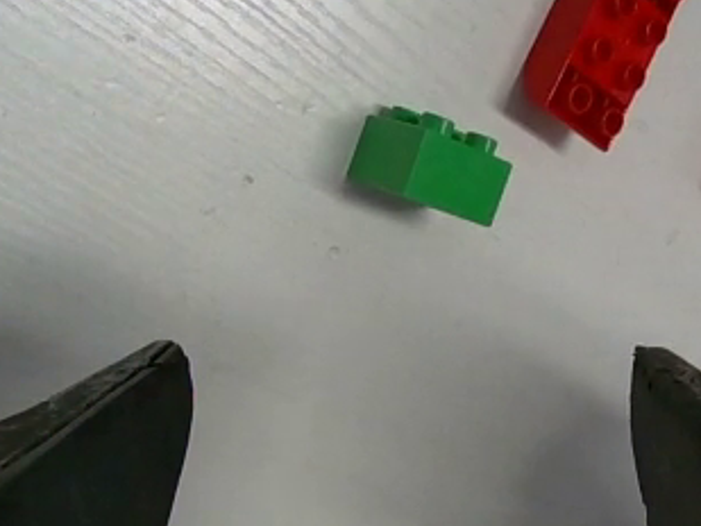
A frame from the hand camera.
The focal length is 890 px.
nearer item, the spot at pixel (536, 366) vs the spot at pixel (32, 245): The spot at pixel (32, 245)
nearer item, the spot at pixel (119, 416) vs the spot at pixel (339, 202): The spot at pixel (119, 416)
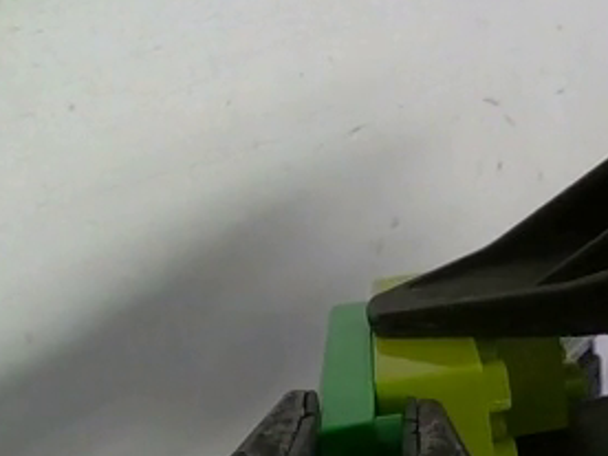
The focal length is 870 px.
nearer item, the spot at pixel (219, 27) vs the spot at pixel (42, 318): The spot at pixel (42, 318)
nearer item, the spot at pixel (329, 139) vs the spot at pixel (481, 60): The spot at pixel (329, 139)
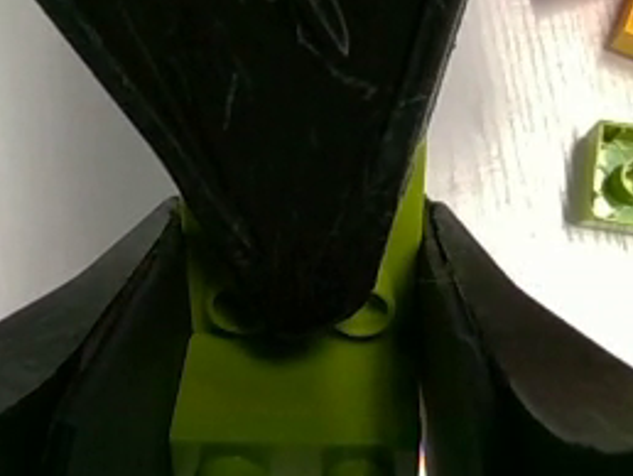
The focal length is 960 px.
nearer item, the spot at pixel (47, 77) vs the spot at pixel (460, 396): The spot at pixel (460, 396)
nearer item, the spot at pixel (494, 145) vs the spot at pixel (290, 60): The spot at pixel (290, 60)
